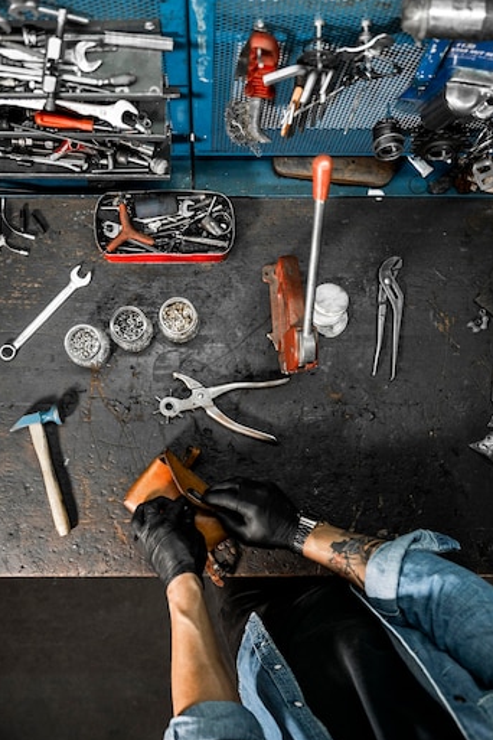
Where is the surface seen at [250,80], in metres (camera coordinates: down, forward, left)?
(-0.67, 1.54, -0.01)

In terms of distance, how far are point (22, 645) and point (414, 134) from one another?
2428 mm

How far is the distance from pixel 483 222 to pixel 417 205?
0.67 ft

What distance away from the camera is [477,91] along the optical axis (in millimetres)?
1397

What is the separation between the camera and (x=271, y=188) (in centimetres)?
205

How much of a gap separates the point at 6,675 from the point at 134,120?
2.28 metres

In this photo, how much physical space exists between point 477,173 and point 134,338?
1070mm

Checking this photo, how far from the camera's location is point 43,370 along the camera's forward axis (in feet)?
6.01

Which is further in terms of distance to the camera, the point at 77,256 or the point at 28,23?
the point at 77,256

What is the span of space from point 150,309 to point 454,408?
902 millimetres

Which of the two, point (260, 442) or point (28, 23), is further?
point (260, 442)

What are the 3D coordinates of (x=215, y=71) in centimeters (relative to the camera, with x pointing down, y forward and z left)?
(-72, 159, 7)

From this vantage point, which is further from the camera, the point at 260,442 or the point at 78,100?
the point at 260,442

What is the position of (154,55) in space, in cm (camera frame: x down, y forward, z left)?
(-69, 145, 20)

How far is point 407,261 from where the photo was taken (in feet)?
6.41

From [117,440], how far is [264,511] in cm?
46

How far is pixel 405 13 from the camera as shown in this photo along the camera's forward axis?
1.24 m

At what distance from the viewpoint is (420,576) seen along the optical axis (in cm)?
139

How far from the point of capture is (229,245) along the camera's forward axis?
186 cm

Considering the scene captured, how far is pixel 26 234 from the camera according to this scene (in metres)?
1.90

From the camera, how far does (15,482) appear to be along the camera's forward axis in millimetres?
1772
